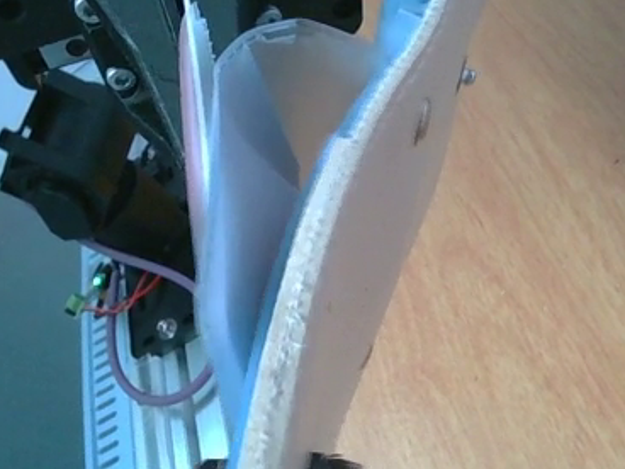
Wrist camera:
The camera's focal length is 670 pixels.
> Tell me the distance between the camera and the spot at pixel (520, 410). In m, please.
0.324
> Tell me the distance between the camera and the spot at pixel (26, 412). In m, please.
0.494
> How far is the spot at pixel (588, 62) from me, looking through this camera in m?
0.408
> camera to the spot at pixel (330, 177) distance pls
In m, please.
0.081
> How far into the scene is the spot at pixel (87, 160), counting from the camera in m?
0.401
